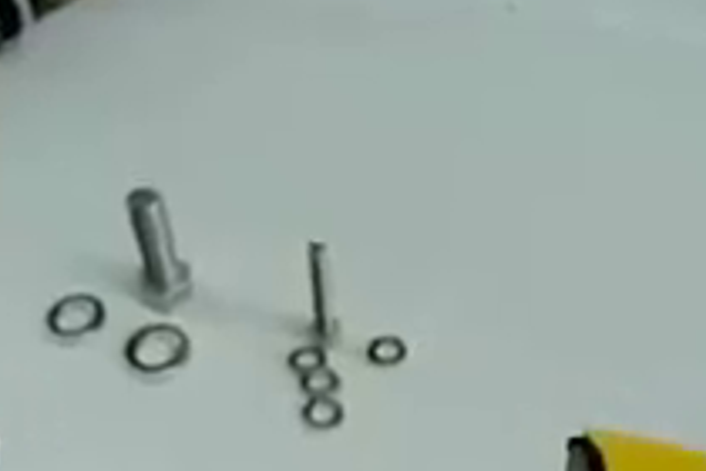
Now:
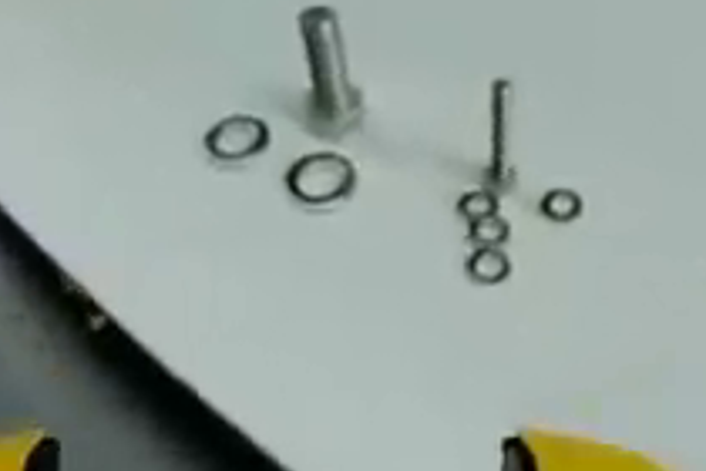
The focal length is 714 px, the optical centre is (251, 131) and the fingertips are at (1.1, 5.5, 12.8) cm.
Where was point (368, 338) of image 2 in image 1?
out of view
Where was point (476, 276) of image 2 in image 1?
[310, 423]
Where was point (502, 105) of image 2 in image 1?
[321, 266]
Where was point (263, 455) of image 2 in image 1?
out of view
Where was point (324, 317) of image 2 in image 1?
out of view
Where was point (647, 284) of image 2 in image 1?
[475, 412]
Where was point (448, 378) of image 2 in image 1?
out of view
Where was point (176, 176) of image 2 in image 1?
[19, 353]
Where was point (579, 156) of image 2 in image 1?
[400, 302]
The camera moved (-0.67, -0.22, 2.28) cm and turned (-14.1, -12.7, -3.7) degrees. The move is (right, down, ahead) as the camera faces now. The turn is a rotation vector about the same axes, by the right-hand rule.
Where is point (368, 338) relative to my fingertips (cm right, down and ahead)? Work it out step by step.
Match in image 1: out of view, so can't triangulate
Depth by eye ≈ 28.3 cm
Right of the camera ≈ 4.8 cm
Down from the camera ≈ 8.5 cm
Offset = (right, down, depth) - fingertips = (4.8, 8.5, 28.3) - (1.1, 5.5, 12.8) = (3.7, 3.0, 15.5) cm
Between the fingers? no
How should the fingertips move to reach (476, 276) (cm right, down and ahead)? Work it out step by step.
Match in image 1: (310, 423)
Lens distortion: too large to triangulate
Depth by eye ≈ 29.1 cm
Right of the camera ≈ 9.6 cm
Down from the camera ≈ 6.2 cm
Offset = (right, down, depth) - fingertips = (9.6, 6.2, 29.1) - (1.1, 5.5, 12.8) = (8.5, 0.7, 16.3) cm
Between the fingers? no
